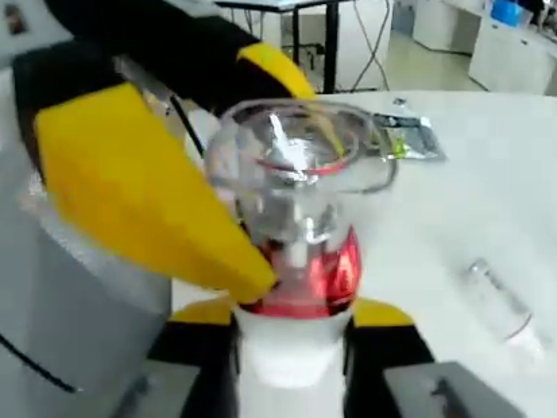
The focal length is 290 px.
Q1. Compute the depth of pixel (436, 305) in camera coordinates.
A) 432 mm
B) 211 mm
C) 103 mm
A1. B)

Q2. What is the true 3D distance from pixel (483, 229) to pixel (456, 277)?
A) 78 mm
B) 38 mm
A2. A)

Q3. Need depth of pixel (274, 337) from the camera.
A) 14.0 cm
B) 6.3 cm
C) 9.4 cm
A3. C)

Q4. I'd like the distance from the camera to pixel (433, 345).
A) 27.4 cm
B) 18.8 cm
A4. B)

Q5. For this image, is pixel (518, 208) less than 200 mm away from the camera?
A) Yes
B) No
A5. B)

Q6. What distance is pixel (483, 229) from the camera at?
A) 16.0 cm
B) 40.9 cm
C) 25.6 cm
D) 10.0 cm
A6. C)

